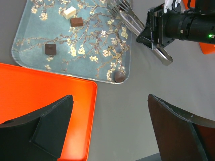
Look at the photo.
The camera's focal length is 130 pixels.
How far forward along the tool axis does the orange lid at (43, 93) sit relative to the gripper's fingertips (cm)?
9.5 cm ahead.

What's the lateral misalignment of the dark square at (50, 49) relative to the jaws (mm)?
Maybe 150 mm to the left.

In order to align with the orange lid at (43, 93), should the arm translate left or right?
Left, I think.

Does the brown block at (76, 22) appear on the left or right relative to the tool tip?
Left, as far as I can tell.

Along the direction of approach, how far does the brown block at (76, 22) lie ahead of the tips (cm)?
28.3 cm more.

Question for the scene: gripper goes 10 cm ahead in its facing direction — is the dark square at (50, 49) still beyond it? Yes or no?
Yes.

